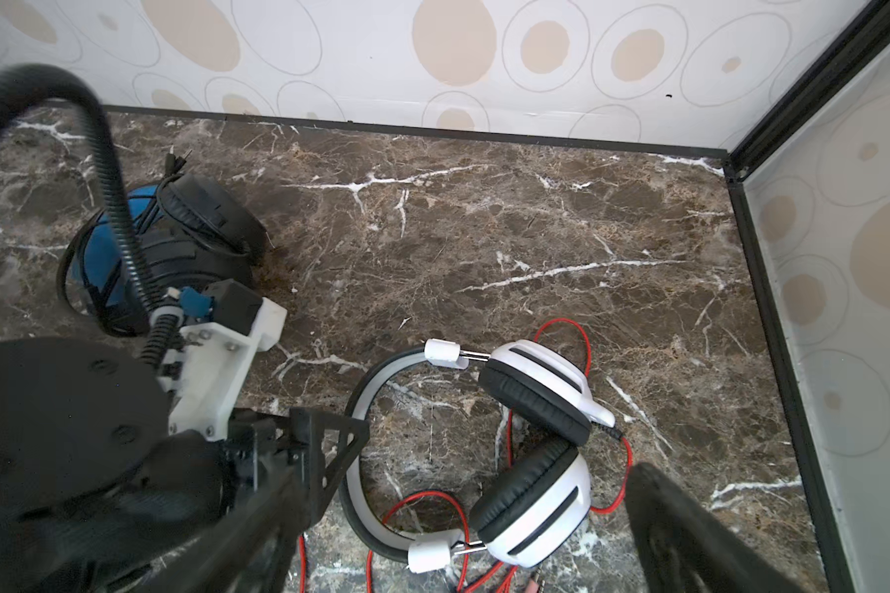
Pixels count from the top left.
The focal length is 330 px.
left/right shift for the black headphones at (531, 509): Right by 0.046 m.
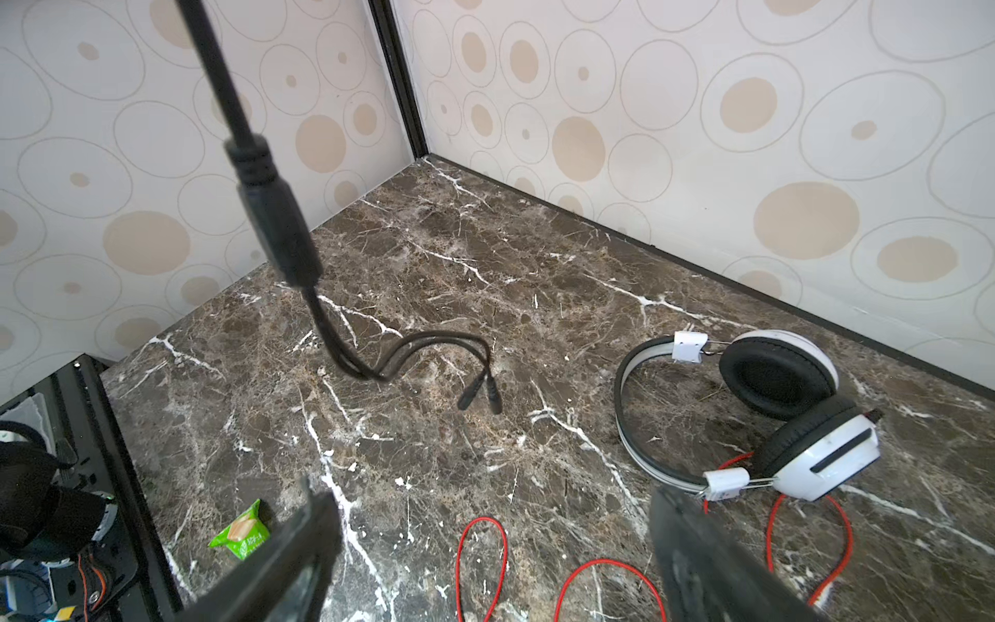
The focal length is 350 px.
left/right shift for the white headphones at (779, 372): Right by 0.292 m.
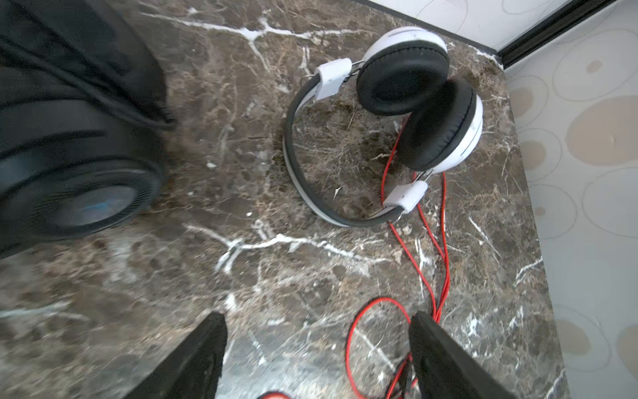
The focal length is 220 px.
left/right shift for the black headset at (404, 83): Right by 0.103 m.
